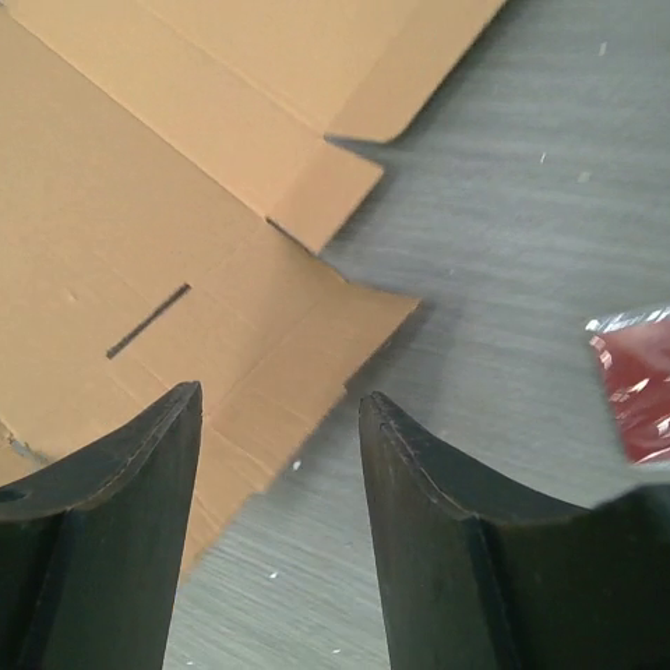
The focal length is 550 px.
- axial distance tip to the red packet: 6.2 centimetres
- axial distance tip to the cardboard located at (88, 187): 19.9 centimetres
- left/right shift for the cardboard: Left: 12.0 centimetres
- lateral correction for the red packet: Right: 16.7 centimetres
